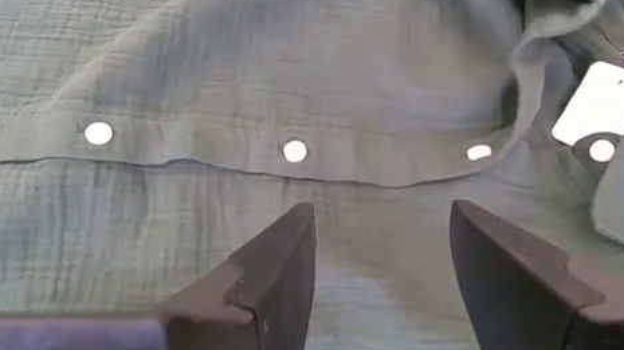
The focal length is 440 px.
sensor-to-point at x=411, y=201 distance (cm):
22
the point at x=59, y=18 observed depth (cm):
25
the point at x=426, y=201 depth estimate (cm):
22
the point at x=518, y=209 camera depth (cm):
22
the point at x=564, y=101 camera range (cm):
23
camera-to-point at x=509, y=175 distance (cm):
22
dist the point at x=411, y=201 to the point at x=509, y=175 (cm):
5
